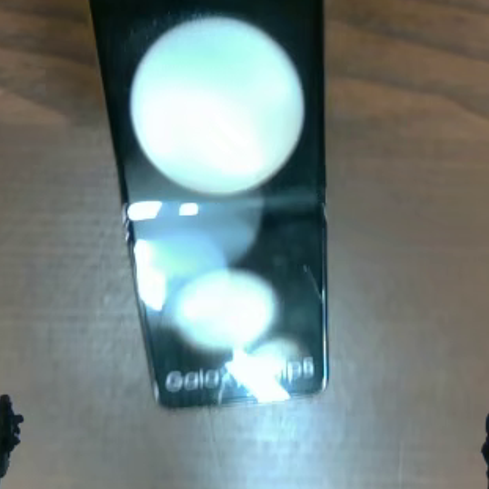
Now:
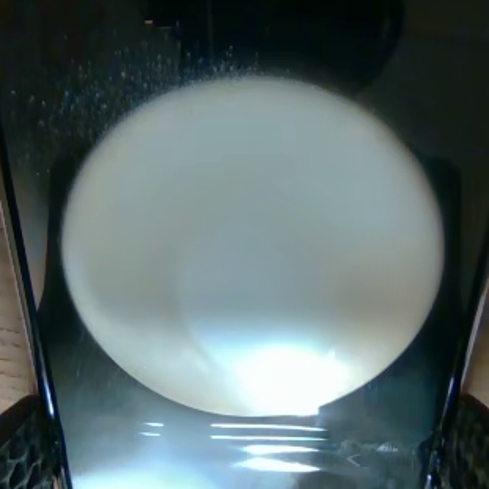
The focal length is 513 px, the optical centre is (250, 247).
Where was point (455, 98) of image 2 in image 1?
[292, 16]
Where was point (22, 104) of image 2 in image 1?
[107, 41]
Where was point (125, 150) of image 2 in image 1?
[154, 55]
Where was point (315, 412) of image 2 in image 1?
[258, 187]
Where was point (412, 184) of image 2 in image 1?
[281, 56]
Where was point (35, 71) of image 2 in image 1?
[112, 25]
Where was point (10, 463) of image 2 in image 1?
on the gripper
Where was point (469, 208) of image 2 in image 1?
[310, 66]
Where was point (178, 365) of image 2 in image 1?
[188, 162]
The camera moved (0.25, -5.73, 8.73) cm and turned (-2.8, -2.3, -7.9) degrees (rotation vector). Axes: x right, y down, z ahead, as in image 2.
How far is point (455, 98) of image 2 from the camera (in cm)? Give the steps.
In image 1: (292, 16)
Lens distortion: small
With the camera's turn undone = (292, 16) rotated by (2.8, 2.3, 7.9) degrees = (348, -6)
Parallax in x = 348 − 455 = -107 px
Pixels from centre = 348 − 250 = 98 px
Depth = (focal length × move right − pixels from centre × move ahead) ÷ parallax = (513 × 0.25 − 98 × 8.73) ÷ (-107) = (128.25 − 855.54) ÷ (-107) = -727.29 ÷ (-107) = 6.8 cm
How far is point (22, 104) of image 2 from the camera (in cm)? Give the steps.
In image 1: (107, 41)
Lens distortion: small
With the camera's turn undone = (107, 41) rotated by (2.8, 2.3, 7.9) degrees = (158, -3)
Parallax in x = 158 − 22 = 136 px
Pixels from centre = 158 − 250 = -92 px
Depth = (focal length × move right − pixels from centre × move ahead) ÷ parallax = (513 × 0.25 − (-92) × 8.73) ÷ 136 = (128.25 − (-803.16)) ÷ 136 = 931.41 ÷ 136 = 6.8 cm
